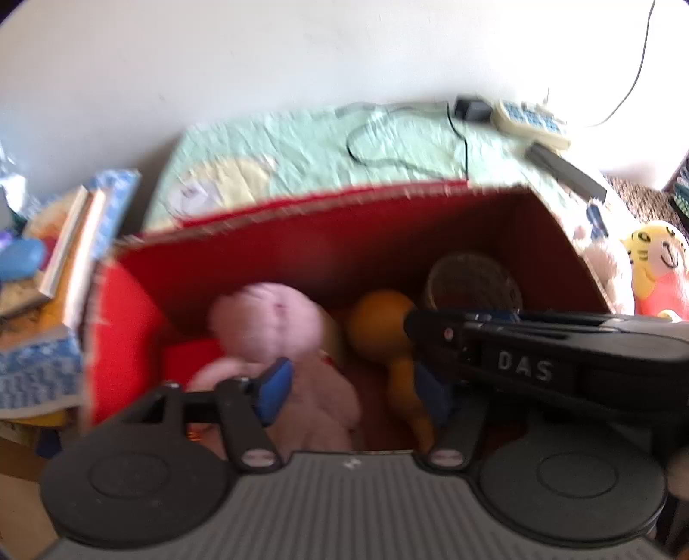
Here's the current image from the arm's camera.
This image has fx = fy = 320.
the depth at pixel x=264, y=250? Answer in a sentence.
Seen from the camera, pixel x=264, y=250 lies at a depth of 19.2 centimeters.
What's the camera depth reading for pixel x=414, y=69? Tell me briefly.
The depth at pixel x=414, y=69 is 46.8 centimeters.
Is pixel x=98, y=303 more in the foreground than pixel x=623, y=295? Answer yes or no.
Yes.
How far away from the viewer does pixel x=259, y=244 sit? Answer in a sentence.
From where the picture was taken, pixel x=259, y=244 is about 18.7 centimeters away.
depth from camera for pixel x=100, y=333
Tell me briefly.
The camera is separated from pixel x=100, y=333 by 13.5 centimeters.
Distance of pixel x=173, y=216 from the lens? Tell me briefly.
Along the camera's viewing axis, pixel x=173, y=216 is 35.3 centimeters out.
